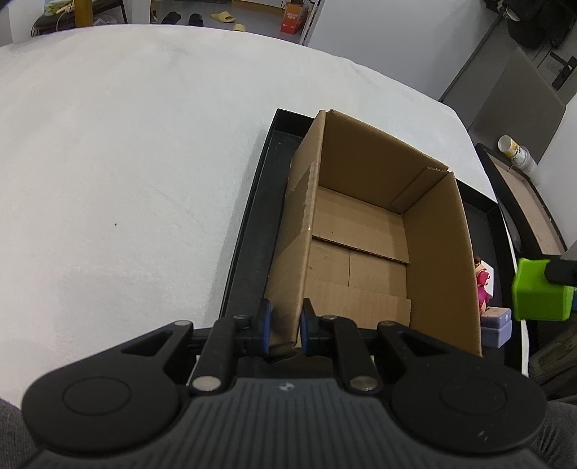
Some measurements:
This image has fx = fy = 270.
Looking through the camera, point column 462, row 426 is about 4 cm away.
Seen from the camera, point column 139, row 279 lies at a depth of 19 cm.
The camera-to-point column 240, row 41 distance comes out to 44 cm.
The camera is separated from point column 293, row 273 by 14 cm.
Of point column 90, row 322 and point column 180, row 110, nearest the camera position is point column 90, row 322.
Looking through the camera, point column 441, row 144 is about 44 cm away.
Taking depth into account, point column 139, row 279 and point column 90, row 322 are 6 cm apart.
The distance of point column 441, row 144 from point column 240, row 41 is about 46 cm.
